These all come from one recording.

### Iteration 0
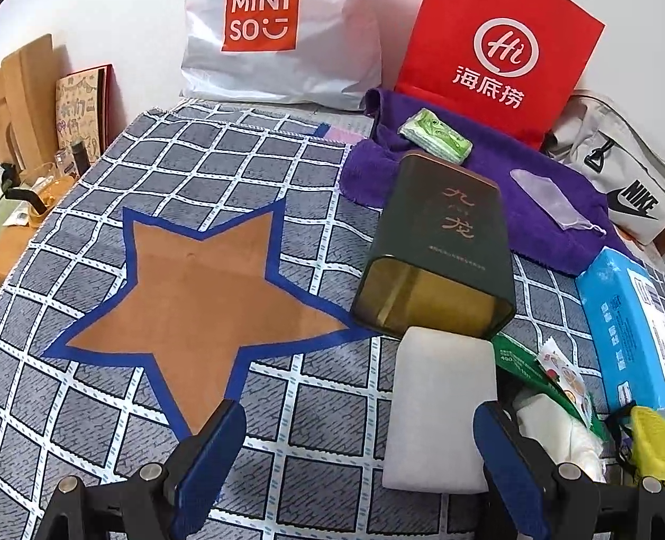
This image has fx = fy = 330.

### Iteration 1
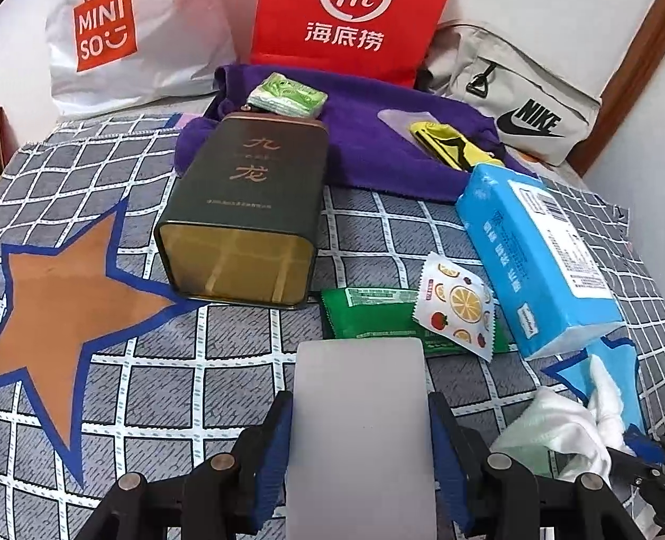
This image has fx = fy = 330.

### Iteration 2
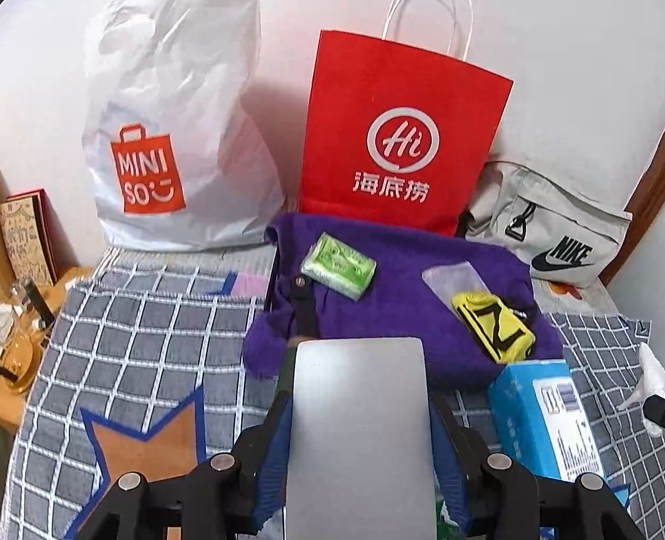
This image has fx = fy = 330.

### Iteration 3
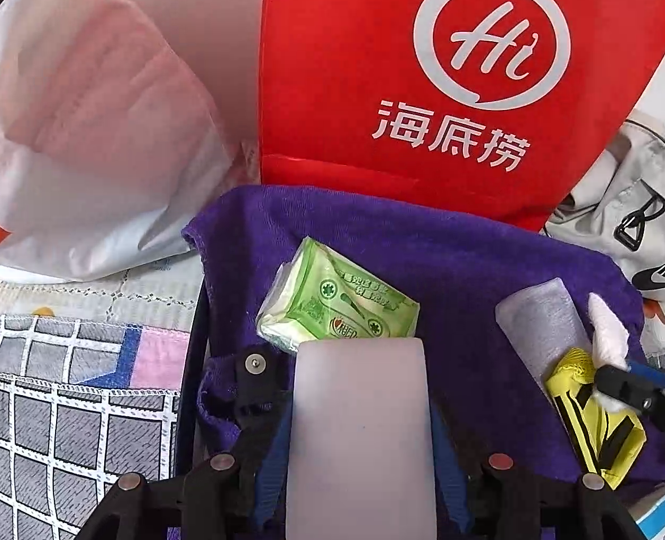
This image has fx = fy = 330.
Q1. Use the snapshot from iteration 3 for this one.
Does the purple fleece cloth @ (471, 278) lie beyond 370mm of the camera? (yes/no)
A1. no

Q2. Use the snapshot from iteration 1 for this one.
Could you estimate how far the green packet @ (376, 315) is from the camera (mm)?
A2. 190mm

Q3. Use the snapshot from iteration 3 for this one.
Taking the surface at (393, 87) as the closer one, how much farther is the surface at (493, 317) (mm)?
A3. 52mm

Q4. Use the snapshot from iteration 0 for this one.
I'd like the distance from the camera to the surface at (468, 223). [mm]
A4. 172mm

